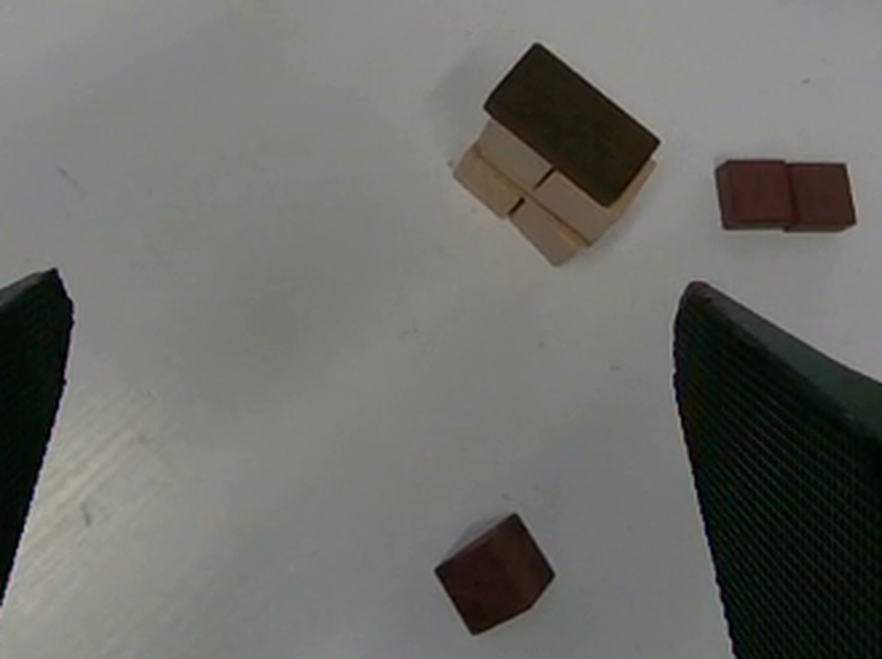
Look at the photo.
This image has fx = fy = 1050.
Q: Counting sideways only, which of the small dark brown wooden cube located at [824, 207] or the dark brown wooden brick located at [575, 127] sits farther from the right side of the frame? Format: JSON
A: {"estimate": "the dark brown wooden brick"}
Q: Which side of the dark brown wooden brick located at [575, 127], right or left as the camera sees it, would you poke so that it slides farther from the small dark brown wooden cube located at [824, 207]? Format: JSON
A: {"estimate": "right"}
